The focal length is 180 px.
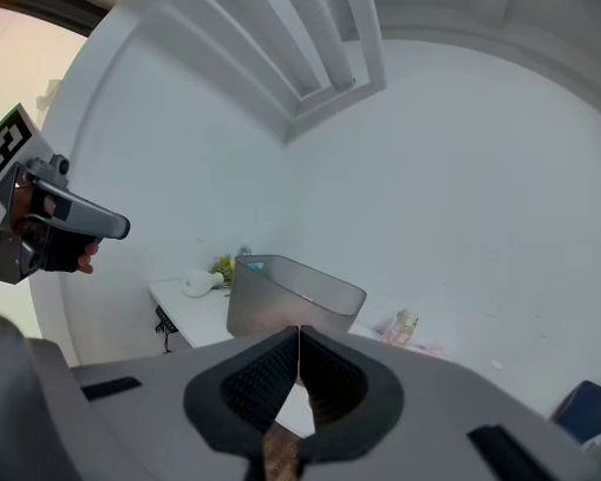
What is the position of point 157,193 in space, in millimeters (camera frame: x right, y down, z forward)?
(-514, -171, 533)

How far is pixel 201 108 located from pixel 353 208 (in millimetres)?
788

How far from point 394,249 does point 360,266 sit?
0.561ft

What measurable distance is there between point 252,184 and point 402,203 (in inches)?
29.28

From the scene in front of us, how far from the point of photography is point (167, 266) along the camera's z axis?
2.052 feet

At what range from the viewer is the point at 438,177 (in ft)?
2.117

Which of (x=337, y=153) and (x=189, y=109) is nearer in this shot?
(x=189, y=109)

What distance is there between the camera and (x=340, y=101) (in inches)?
34.05

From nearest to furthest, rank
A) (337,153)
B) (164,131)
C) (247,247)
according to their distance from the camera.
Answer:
(164,131), (337,153), (247,247)

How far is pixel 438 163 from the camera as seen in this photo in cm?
64.4

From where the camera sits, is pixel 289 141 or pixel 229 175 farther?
pixel 289 141

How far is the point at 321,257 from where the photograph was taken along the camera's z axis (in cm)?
88.4

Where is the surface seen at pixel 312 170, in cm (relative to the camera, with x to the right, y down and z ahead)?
(6.4, -37.9, 93.0)

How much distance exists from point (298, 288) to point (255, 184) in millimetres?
603

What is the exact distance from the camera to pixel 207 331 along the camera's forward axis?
456 mm

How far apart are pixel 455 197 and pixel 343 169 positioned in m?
0.538

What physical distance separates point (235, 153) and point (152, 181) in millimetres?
391

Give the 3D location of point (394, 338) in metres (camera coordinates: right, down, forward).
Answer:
(0.348, 0.362, 0.563)

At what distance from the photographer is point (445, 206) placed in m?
0.632

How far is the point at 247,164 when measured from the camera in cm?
84.6

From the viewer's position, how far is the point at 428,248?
2.176 ft

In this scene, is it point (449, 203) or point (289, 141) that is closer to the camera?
point (449, 203)

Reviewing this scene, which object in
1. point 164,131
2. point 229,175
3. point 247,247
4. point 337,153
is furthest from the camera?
point 247,247
